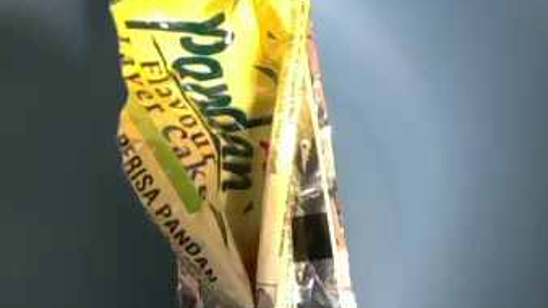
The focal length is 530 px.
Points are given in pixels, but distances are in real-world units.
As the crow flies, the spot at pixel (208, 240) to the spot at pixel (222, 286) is 0.9 centimetres.
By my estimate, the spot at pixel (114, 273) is 12.8 centimetres from the camera.
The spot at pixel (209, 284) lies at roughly 9.5 centimetres from the camera.
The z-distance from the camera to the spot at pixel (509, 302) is 13.0 centimetres.
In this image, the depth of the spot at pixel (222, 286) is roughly 9.4 centimetres.
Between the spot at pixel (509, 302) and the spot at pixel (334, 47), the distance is 7.8 centimetres.
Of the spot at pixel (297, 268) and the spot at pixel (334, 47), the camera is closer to the spot at pixel (297, 268).
